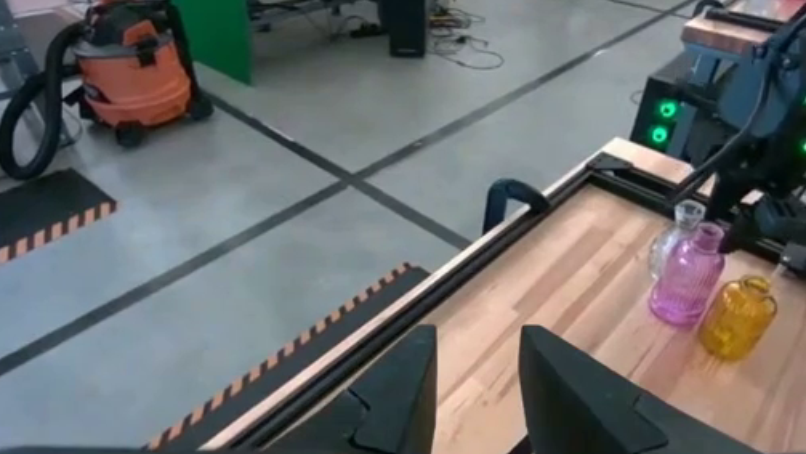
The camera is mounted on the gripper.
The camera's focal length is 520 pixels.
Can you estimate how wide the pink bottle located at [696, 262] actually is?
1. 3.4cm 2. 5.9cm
2
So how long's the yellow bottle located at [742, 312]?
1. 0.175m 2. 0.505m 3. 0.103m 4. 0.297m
3
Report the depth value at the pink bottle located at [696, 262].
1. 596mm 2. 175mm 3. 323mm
1
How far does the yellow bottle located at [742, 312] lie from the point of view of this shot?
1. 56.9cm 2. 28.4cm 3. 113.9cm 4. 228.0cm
1
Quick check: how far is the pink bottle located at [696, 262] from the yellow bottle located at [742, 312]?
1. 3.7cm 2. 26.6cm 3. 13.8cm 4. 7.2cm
4
